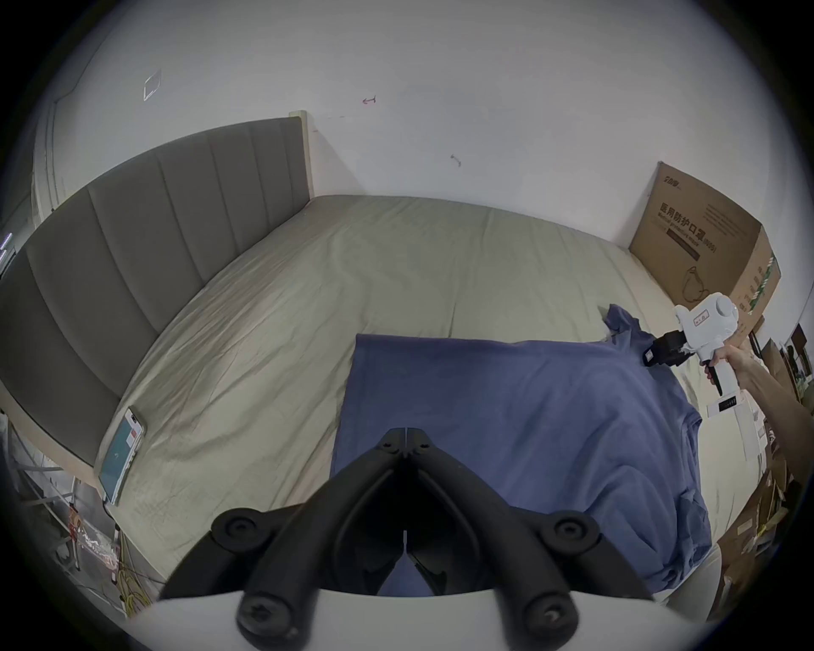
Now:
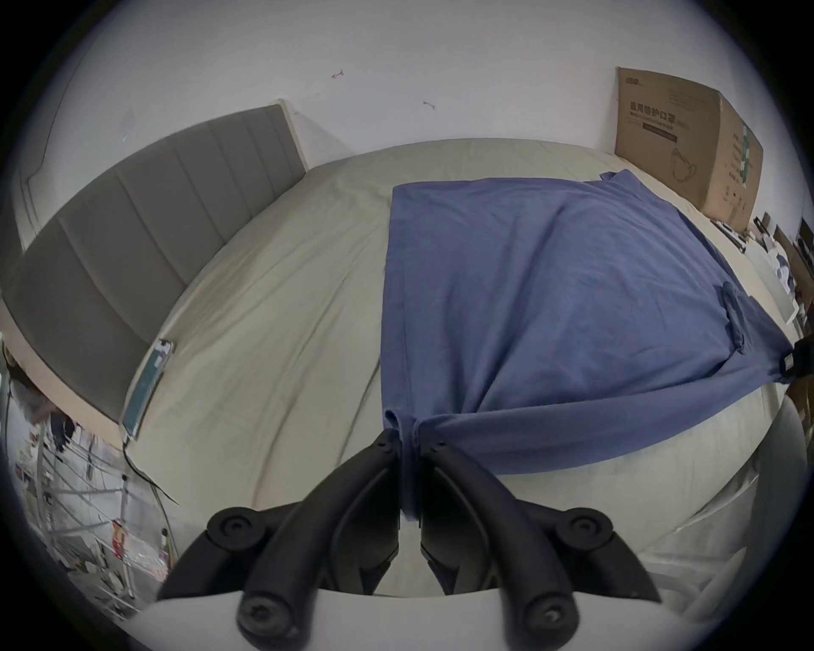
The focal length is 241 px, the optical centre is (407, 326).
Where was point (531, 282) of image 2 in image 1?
hidden
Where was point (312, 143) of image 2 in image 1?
[323, 169]
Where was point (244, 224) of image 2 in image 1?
[227, 263]
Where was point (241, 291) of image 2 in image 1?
[209, 396]
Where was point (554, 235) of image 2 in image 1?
[536, 434]
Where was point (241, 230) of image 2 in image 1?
[223, 272]
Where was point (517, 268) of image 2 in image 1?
hidden
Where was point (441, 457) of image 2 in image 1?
on the gripper
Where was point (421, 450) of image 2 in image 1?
on the gripper
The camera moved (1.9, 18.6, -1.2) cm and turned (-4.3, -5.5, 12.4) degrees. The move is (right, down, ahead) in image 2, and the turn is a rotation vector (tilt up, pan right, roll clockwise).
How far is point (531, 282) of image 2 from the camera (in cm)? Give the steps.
In image 1: hidden, so can't triangulate
Depth ≈ 20.6 cm
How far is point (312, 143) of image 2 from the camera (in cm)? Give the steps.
In image 1: (323, 169)
Lens distortion: too large to triangulate
Depth ≈ 81.2 cm
